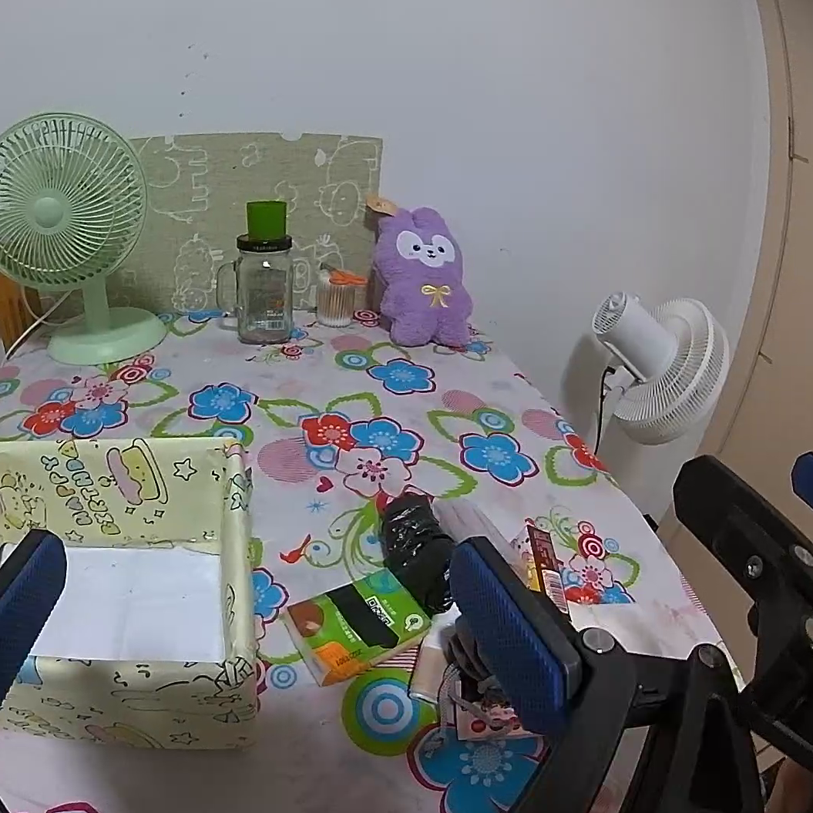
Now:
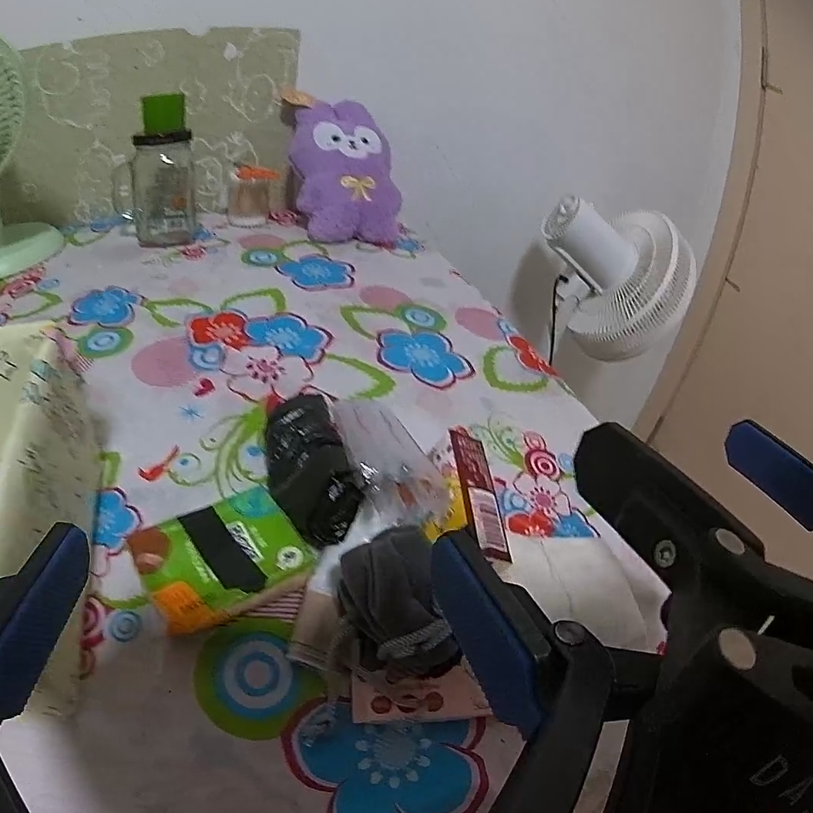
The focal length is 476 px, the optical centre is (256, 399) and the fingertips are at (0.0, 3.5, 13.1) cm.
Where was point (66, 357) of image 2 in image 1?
[246, 467]
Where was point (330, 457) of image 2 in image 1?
[444, 548]
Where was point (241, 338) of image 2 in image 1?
[348, 440]
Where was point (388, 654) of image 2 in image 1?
[487, 688]
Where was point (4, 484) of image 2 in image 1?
[243, 575]
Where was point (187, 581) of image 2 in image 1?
[339, 641]
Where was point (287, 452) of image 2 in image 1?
[403, 543]
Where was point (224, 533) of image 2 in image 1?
[364, 605]
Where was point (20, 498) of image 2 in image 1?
[249, 585]
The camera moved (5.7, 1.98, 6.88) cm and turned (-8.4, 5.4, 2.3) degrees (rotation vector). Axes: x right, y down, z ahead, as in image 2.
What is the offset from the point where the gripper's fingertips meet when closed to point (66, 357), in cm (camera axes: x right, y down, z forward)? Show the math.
Same point in image 1: (246, 467)
Lens distortion: too large to triangulate
Depth: about 21.0 cm
Right of the camera: about -8.9 cm
Down from the camera: about -2.0 cm
Offset = (right, down, depth) - fingertips = (-8.9, -2.0, 21.0) - (0.0, 3.5, 13.1) = (-8.9, -5.5, 7.9) cm
Between the fingers? no
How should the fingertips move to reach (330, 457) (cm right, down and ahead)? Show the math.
Same point in image 1: (444, 548)
Lens distortion: too large to triangulate
Depth: about 21.4 cm
Right of the camera = (x - centre x) * depth / focal length = (330 - 256) * 21.4 / 476 = 3.3 cm
Down from the camera = (y - centre y) * depth / focal length = (457 - 399) * 21.4 / 476 = 2.6 cm
Offset = (right, down, depth) - fingertips = (3.3, 2.6, 21.4) - (0.0, 3.5, 13.1) = (3.3, -0.9, 8.3) cm
Between the fingers? no
